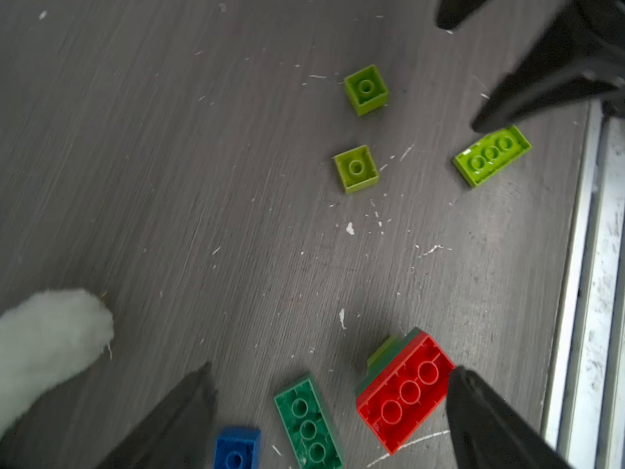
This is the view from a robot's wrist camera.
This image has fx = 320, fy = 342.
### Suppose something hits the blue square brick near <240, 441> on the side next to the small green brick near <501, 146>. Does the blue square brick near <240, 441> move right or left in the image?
left

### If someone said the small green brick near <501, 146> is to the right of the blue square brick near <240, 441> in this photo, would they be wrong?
no

